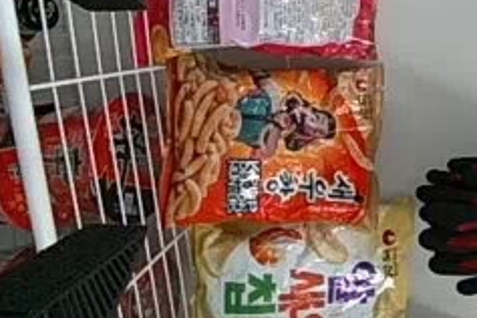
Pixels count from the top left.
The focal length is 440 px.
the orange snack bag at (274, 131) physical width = 20.1 centimeters
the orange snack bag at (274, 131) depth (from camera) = 41.1 centimeters
